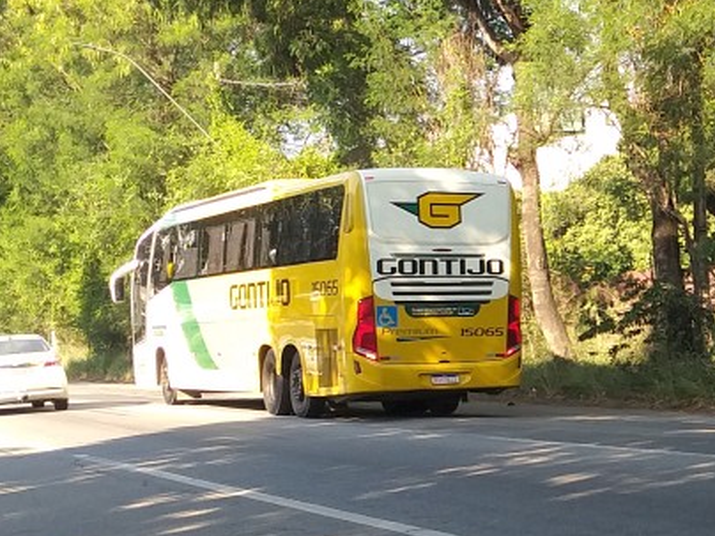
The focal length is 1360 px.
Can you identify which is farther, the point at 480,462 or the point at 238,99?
the point at 238,99

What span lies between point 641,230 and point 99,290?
62.9 ft

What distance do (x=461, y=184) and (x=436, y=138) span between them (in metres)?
7.38

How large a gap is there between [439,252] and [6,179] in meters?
42.9

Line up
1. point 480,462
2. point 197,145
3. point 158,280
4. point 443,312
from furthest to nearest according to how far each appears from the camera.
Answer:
point 197,145
point 158,280
point 443,312
point 480,462

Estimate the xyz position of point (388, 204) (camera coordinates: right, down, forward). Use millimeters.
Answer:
(455, -937, 20055)

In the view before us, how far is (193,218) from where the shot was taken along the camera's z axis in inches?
1052

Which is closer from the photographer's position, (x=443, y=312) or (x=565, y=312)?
(x=443, y=312)

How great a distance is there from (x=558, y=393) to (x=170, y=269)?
8.58 m

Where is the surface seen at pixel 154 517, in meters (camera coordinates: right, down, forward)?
(-1.63, 2.00, 10.92)

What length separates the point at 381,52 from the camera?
94.2ft

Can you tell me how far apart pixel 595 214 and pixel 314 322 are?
23307 mm

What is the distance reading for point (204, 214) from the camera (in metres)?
26.1

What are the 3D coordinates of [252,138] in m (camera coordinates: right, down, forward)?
(-2.82, -3.45, 36.43)

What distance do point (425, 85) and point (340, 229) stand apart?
950 centimetres

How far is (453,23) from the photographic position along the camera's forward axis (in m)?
27.2

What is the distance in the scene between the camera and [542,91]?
23264 millimetres

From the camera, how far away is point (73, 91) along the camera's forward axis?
4982 centimetres

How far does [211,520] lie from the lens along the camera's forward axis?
34.8 feet

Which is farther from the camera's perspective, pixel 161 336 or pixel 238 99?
pixel 238 99

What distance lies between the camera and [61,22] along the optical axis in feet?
149

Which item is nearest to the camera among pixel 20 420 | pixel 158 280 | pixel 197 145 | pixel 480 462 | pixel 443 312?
pixel 480 462

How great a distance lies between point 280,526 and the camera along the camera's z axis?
10.1m
